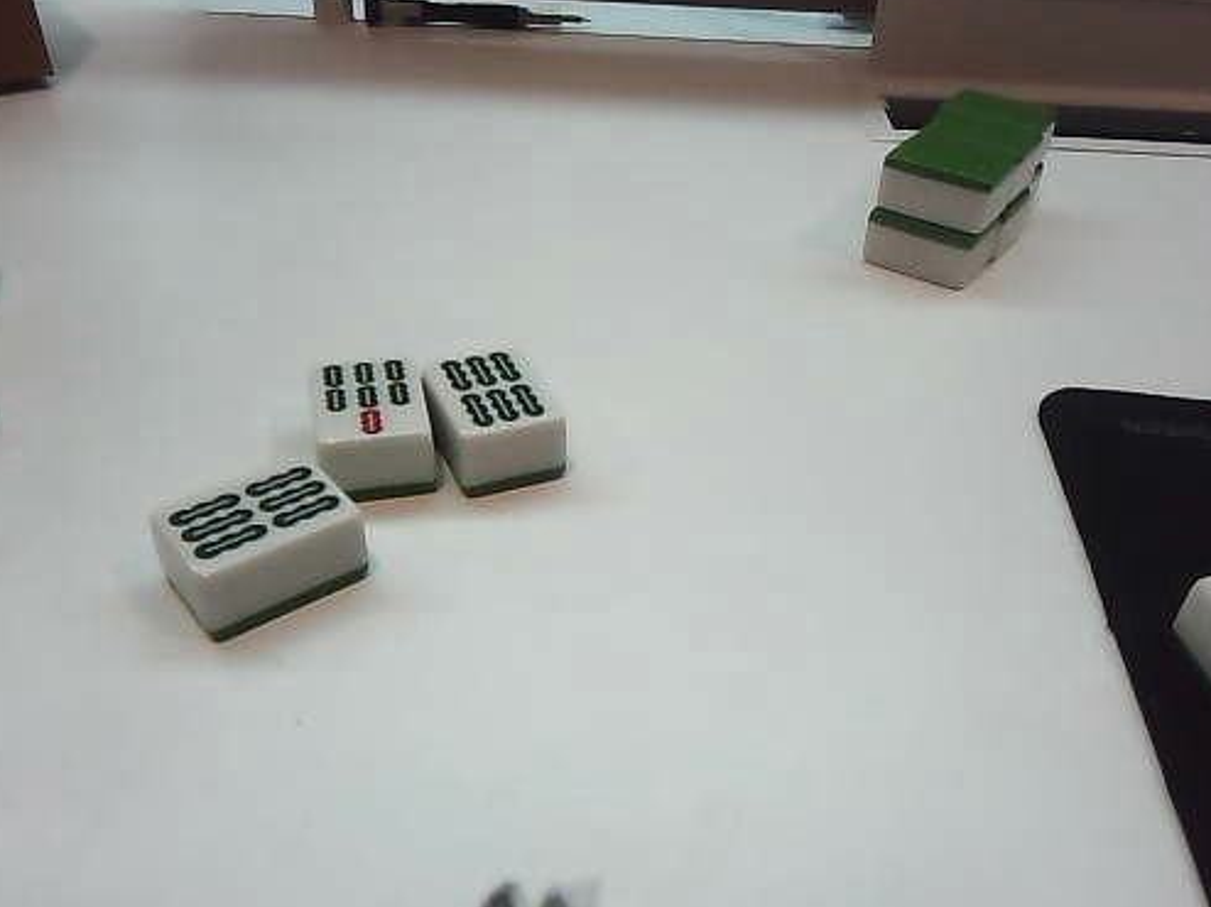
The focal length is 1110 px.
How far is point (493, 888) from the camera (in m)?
0.225
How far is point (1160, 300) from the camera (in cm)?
44.3
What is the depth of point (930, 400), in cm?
37.9
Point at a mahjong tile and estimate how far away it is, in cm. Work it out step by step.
Position in the image: (258, 545)
Endpoints: (169, 583), (355, 505)
Apparent size = sqrt((355 - 169)^2 + (583 - 505)^2) = 202 px
Physical size ≈ 4.8 cm
Depth = focal length * physical size / apparent size = 1110 * 4.8 / 202 = 26.4 cm
